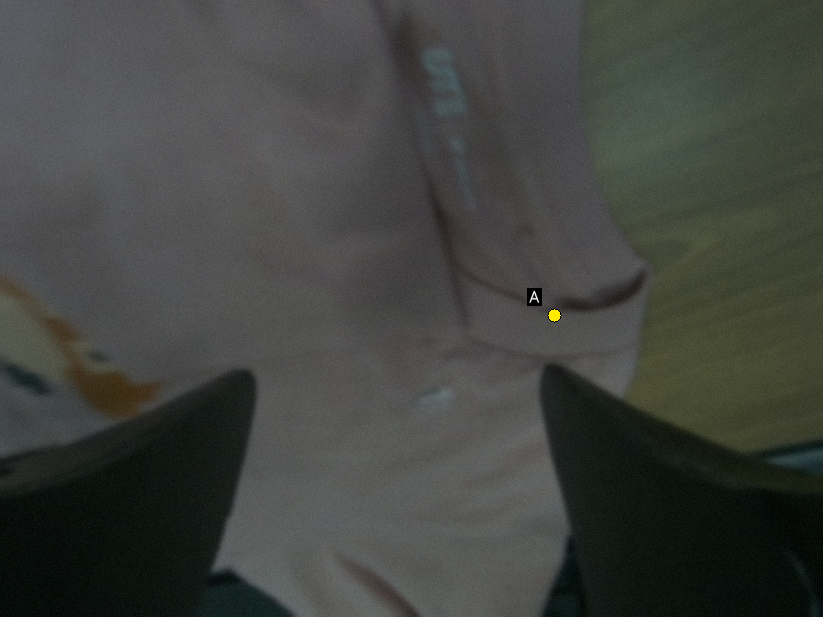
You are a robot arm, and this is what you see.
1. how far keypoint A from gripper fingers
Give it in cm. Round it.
Approx. 8 centimetres
